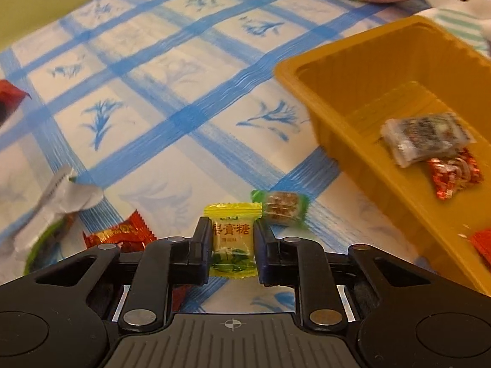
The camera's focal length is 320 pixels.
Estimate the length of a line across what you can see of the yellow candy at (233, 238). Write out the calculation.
True size ≈ 3.4 cm
Edge pixels: (233, 203), (233, 278)
Apparent size = 278 - 203 = 75 px
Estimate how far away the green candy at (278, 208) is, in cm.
21.6
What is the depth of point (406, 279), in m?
0.071
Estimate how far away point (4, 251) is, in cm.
17.4
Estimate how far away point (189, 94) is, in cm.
30.1
